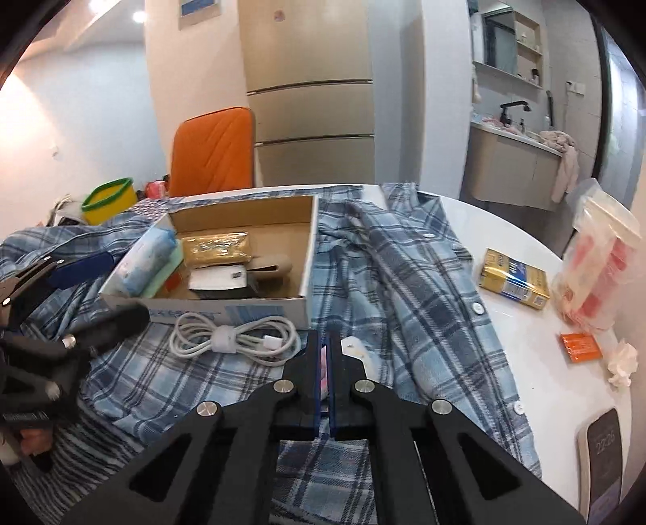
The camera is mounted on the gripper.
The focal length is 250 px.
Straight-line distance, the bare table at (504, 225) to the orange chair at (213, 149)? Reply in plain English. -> 628 mm
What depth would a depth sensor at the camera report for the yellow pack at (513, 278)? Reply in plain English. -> Its depth is about 199 mm.
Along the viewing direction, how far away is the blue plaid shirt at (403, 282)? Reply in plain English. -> I'd say 201 mm.
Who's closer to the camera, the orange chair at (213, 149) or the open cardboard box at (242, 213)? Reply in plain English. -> Pretty sure it's the open cardboard box.
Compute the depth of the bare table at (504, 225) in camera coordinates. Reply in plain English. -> About 324 mm.
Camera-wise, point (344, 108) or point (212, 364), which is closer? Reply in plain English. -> Looks like point (212, 364).
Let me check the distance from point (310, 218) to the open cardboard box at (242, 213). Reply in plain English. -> Close to 97 mm.
